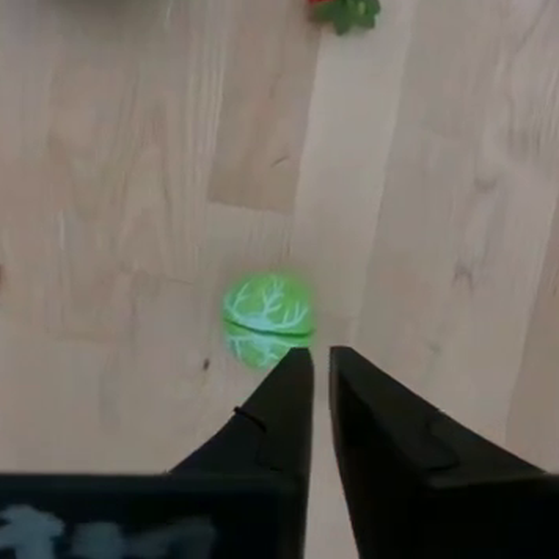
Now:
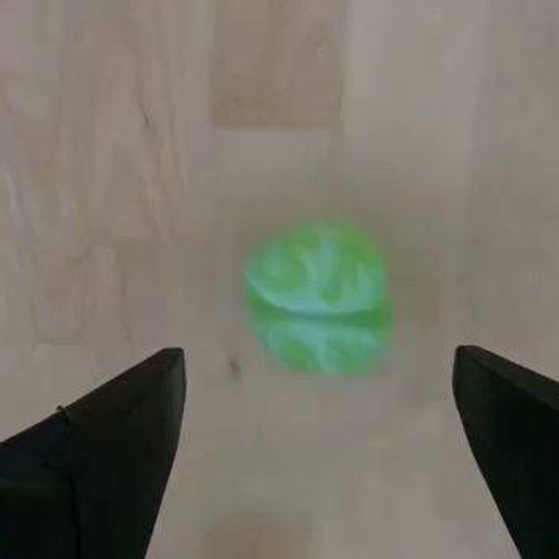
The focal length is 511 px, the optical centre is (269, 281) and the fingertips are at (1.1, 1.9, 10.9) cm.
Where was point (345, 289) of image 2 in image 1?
[287, 315]
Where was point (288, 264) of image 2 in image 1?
[251, 297]
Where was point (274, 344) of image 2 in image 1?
[238, 349]
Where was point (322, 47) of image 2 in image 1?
[287, 160]
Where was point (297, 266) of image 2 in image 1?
[257, 298]
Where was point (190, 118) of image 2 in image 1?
[195, 196]
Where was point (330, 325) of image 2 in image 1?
[275, 339]
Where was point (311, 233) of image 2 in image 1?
[268, 277]
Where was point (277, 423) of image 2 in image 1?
[231, 407]
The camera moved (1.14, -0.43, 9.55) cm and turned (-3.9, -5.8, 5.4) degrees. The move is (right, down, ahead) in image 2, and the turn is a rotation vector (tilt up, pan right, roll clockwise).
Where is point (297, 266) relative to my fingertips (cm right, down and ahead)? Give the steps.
Match in image 1: (257, 298)
Lens distortion: small
Corrected for the turn = (257, 298) rotated by (3.9, 5.8, -5.4) degrees = (309, 262)
Shift in x = 309 - 297 = 12 px
Pixels from centre = 309 - 269 = 40 px
Depth = (focal length * move right - pixels from centre * move ahead) / shift = (511 * 1.14 - 40 * 9.55) / 12 = (582.54 - 382) / 12 = 200.54 / 12 = 16.7 cm
Right of the camera = (x - centre x) * depth / focal length = (297 - 269) * 16.7 / 511 = 0.9 cm
Down from the camera = (y - centre y) * depth / focal length = (266 - 281) * 16.7 / 511 = -0.5 cm
From the fingertips = (right, down, depth) - fingertips = (0.9, -0.5, 16.7) - (1.1, 1.9, 10.9) = (-0.2, -2.4, 5.8) cm
Between the fingers? no
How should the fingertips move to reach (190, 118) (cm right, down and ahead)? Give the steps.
Match in image 1: (195, 196)
Lens distortion: small
Corrected for the turn = (195, 196) rotated by (3.9, 5.8, -5.4) degrees = (237, 166)
Shift in y = 166 - 118 = 48 px
Pixels from centre = 166 - 281 = -115 px
Depth = (focal length * move down - pixels from centre * move ahead) / shift = (511 * (-0.43) - (-115) * 9.55) / 48 = (-219.73 - (-1098.25)) / 48 = 878.52 / 48 = 18.3 cm
Right of the camera = (x - centre x) * depth / focal length = (190 - 269) * 18.3 / 511 = -2.8 cm
Down from the camera = (y - centre y) * depth / focal length = (118 - 281) * 18.3 / 511 = -5.8 cm
From the fingertips = (right, down, depth) - fingertips = (-2.8, -5.8, 18.3) - (1.1, 1.9, 10.9) = (-3.9, -7.7, 7.4) cm
Between the fingers? no
